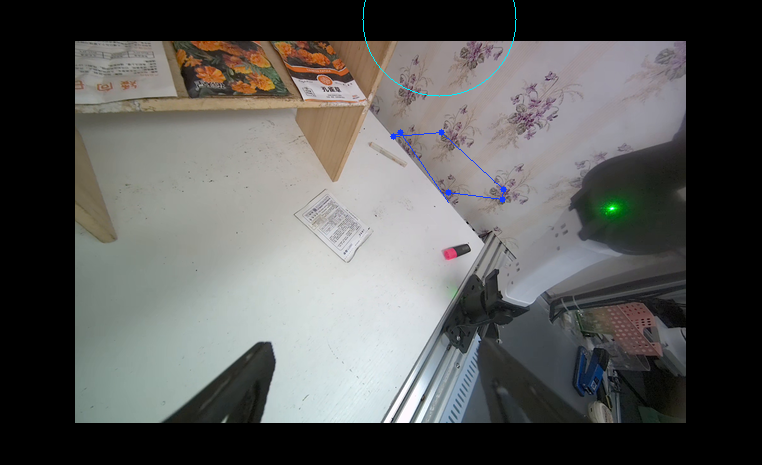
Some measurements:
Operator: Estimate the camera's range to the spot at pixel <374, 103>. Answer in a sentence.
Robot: The spot at pixel <374, 103> appears at a camera distance of 824 millimeters.
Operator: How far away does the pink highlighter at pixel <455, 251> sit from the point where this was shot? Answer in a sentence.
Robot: The photo places the pink highlighter at pixel <455, 251> at a depth of 599 millimeters.
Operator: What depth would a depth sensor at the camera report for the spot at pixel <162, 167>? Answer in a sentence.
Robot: The camera's distance to the spot at pixel <162, 167> comes out to 379 millimeters.
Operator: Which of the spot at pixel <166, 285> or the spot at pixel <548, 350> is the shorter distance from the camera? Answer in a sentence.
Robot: Between the spot at pixel <166, 285> and the spot at pixel <548, 350>, the lens is nearest to the spot at pixel <166, 285>.
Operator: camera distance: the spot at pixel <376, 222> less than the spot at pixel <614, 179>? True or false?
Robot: False
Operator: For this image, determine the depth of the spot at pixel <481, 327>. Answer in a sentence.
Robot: Relative to the camera, the spot at pixel <481, 327> sits at a depth of 532 millimeters.
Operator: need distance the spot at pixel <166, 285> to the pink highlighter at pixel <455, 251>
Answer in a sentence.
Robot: distance from the spot at pixel <166, 285> to the pink highlighter at pixel <455, 251> is roughly 599 millimeters
